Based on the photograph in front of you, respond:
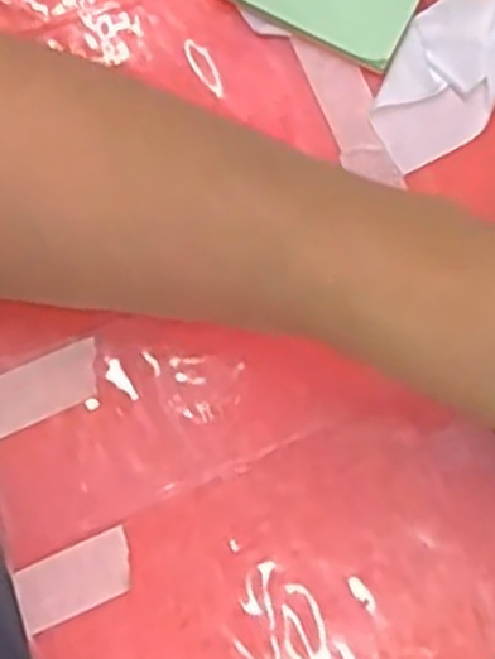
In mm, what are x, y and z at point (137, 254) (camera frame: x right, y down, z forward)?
(-29, -21, 263)

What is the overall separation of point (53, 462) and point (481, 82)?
199 mm

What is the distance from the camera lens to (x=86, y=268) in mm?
275

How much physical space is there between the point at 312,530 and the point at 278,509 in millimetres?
13

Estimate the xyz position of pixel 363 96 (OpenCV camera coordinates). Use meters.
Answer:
(0.042, -0.085, 0.344)

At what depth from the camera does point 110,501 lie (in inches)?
12.96

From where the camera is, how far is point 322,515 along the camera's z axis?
0.327 meters

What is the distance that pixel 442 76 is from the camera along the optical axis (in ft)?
1.124

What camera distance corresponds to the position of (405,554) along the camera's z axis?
325 millimetres

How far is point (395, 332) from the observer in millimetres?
235

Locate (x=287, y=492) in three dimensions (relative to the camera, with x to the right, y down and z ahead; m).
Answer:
(0.014, 0.053, 0.328)

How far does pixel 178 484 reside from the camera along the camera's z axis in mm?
330

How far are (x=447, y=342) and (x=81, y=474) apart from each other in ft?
0.487

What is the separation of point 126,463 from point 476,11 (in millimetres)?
205

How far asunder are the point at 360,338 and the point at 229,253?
1.62 inches

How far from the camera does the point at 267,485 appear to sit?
0.329 meters

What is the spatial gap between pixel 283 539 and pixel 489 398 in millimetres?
118

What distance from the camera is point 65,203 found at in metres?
0.260
